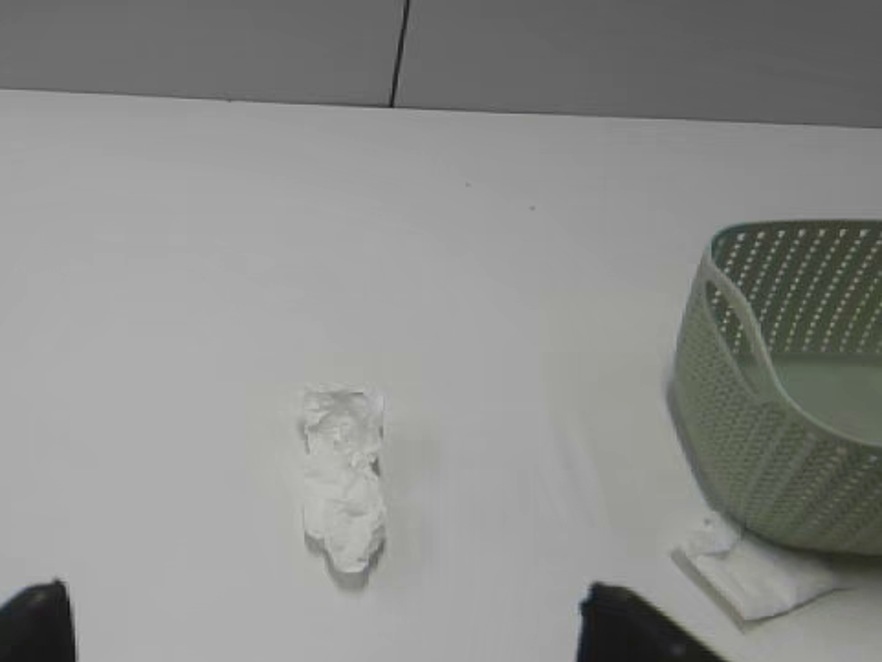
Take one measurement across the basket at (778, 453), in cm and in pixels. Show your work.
Actual size: about 16.4 cm
Edge pixels: (782, 222), (782, 543)
Size in the image = 543 - 222 = 321 px
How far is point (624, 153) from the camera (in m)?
0.692
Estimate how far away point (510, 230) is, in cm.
61.2
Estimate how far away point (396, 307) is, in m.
0.548
